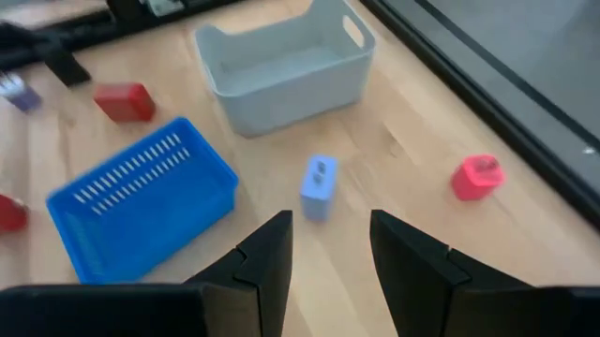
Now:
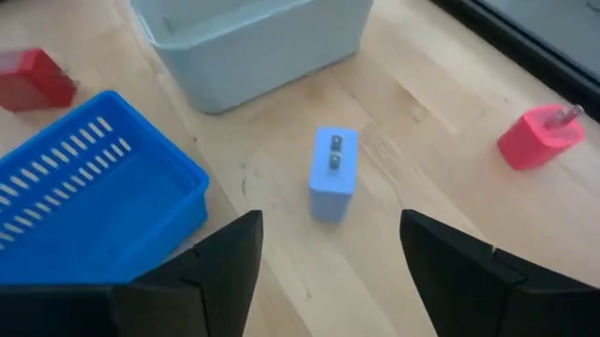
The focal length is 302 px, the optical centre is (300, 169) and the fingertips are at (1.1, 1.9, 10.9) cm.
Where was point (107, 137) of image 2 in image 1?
[176, 146]
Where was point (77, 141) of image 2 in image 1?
[158, 147]
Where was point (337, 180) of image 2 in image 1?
[319, 190]
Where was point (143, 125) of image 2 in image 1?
[202, 143]
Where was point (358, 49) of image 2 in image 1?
[358, 99]
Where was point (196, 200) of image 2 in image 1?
[228, 195]
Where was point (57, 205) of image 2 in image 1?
[135, 190]
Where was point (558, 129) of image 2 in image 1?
[486, 173]
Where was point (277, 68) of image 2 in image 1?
[295, 110]
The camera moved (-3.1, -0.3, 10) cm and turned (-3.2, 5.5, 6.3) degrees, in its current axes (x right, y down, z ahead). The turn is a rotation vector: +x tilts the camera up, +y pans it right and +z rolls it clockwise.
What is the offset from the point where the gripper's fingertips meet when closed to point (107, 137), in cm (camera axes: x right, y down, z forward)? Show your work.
Same point in image 1: (176, 146)
Lens distortion: small
Without the rotation = (176, 146) rotated by (3.2, -5.5, -6.3) degrees = (137, 144)
Shift in x = 137 - 107 = 30 px
Pixels from centre = 137 - 300 = -163 px
Depth = (focal length × move right - pixels from centre × move ahead) / shift = (302 × (-3.1) - (-163) × 10) / 30 = (-936.2 - (-1630)) / 30 = 693.8 / 30 = 23.1 cm
Right of the camera ≈ -15.0 cm
Down from the camera ≈ -2.5 cm
From the fingertips = (right, down, depth) - fingertips = (-15.0, -2.5, 23.1) - (1.1, 1.9, 10.9) = (-16.1, -4.4, 12.2) cm
Between the fingers? no
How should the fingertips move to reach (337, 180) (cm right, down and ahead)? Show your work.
Same point in image 1: (319, 190)
Lens distortion: small
Without the rotation = (319, 190) rotated by (3.2, -5.5, -6.3) degrees = (291, 172)
Shift in x = 291 - 337 = -46 px
Pixels from centre = 291 - 300 = -9 px
Depth = (focal length × move right - pixels from centre × move ahead) / shift = (302 × (-3.1) - (-9) × 10) / (-46) = (-936.2 - (-90)) / (-46) = -846.2 / (-46) = 18.4 cm
Right of the camera = (x - centre x) × depth / focal length = (337 - 300) × 18.4 / 302 = 2.3 cm
Down from the camera = (y - centre y) × depth / focal length = (180 - 169) × 18.4 / 302 = 0.7 cm
From the fingertips = (right, down, depth) - fingertips = (2.3, 0.7, 18.4) - (1.1, 1.9, 10.9) = (1.2, -1.2, 7.5) cm
Between the fingers? no
